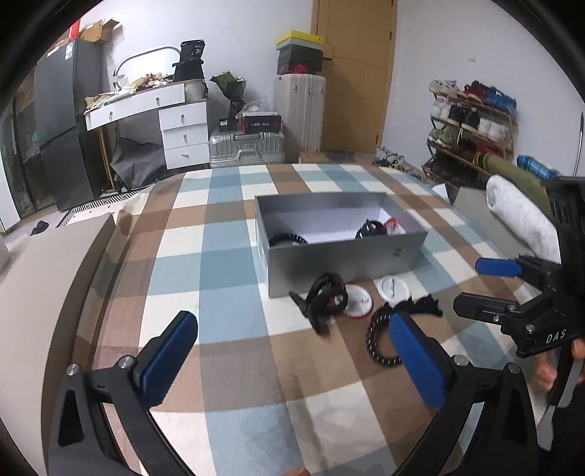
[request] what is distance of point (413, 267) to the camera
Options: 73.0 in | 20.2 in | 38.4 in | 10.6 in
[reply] 10.6 in
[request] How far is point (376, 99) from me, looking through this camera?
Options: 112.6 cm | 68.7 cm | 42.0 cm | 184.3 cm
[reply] 184.3 cm
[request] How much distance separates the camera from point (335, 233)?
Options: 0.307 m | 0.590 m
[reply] 0.307 m
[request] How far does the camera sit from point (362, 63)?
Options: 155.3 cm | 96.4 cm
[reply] 155.3 cm
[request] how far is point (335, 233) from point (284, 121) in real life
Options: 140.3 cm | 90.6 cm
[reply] 140.3 cm
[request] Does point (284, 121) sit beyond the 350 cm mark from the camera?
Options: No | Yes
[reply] No
